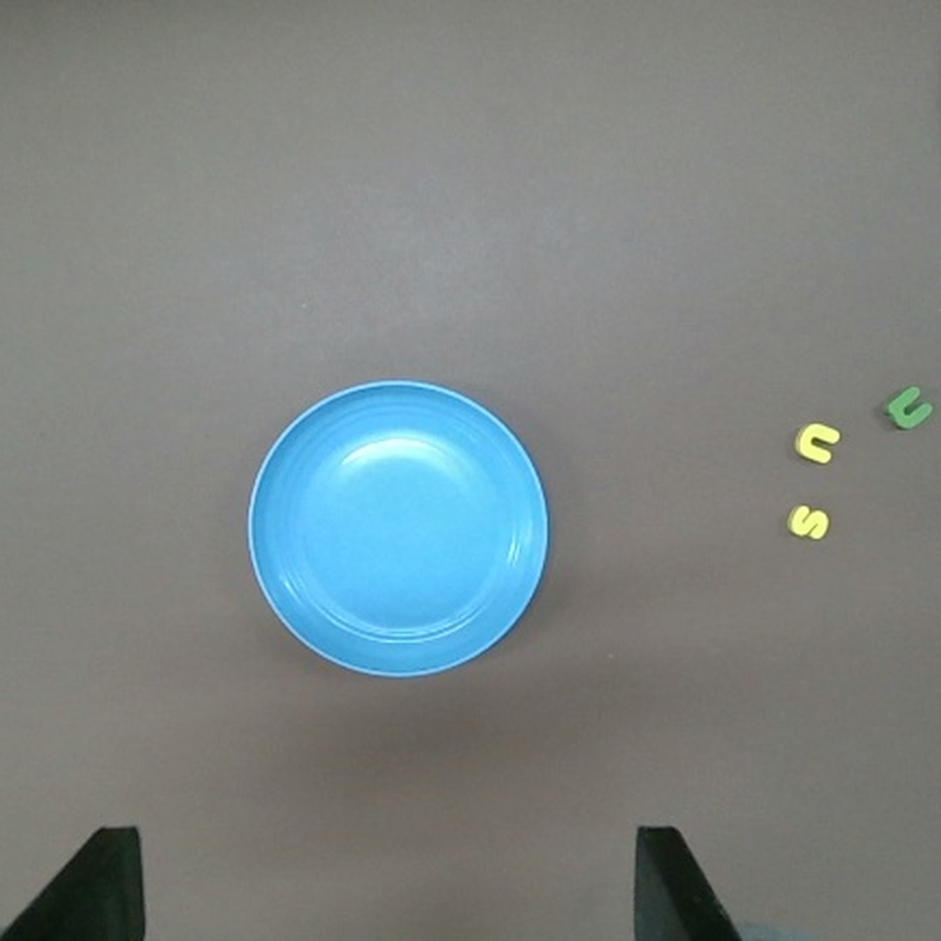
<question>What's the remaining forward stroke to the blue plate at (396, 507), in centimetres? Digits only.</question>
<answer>41.2</answer>
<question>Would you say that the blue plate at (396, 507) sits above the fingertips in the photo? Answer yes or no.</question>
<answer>Yes.</answer>
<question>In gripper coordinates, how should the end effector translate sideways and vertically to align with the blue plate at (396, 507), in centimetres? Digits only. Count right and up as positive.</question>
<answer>(-2.2, 4.1)</answer>
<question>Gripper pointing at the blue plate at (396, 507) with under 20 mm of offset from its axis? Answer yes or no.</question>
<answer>No.</answer>
